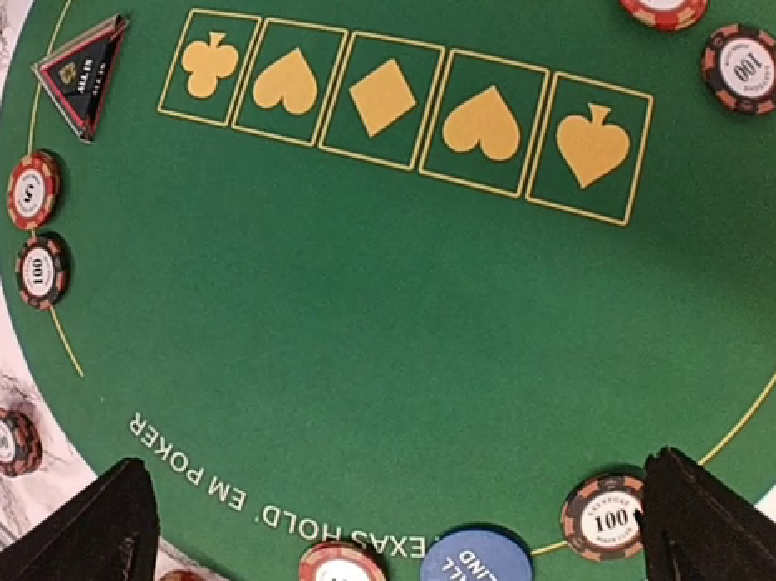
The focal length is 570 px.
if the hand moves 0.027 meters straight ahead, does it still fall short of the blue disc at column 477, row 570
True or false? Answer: True
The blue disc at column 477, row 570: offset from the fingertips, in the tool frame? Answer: Right: 35 millimeters / down: 143 millimeters / forward: 59 millimeters
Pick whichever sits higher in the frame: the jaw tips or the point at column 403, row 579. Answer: The jaw tips
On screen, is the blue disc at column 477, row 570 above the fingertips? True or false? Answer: False
